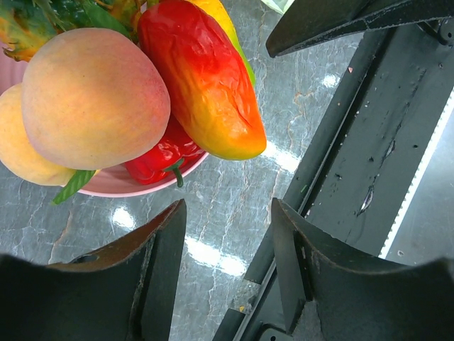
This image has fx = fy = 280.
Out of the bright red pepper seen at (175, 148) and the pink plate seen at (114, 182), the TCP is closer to the bright red pepper.
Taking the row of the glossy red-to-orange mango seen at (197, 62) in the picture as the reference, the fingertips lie below it.
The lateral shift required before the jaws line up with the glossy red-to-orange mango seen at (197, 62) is 0.7 inches left.
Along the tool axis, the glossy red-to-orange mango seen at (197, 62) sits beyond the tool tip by 2.7 inches.
